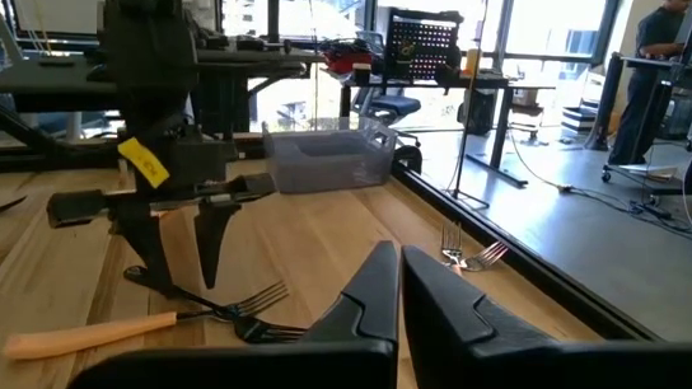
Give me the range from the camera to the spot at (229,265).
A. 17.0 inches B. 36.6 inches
A.
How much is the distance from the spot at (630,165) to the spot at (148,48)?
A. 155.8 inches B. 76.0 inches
A.
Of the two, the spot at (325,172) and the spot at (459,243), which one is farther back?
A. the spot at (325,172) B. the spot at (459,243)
A.
